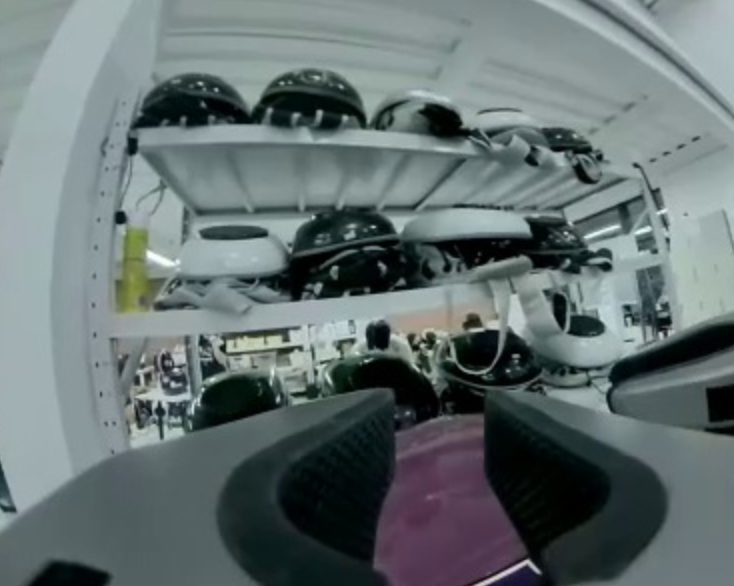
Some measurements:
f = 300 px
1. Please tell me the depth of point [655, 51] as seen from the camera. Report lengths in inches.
41.7
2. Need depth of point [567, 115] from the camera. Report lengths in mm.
2006
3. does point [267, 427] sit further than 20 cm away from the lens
no
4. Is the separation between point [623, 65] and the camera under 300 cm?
yes
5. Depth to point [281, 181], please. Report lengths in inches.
37.6
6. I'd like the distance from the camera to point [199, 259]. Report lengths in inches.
25.5
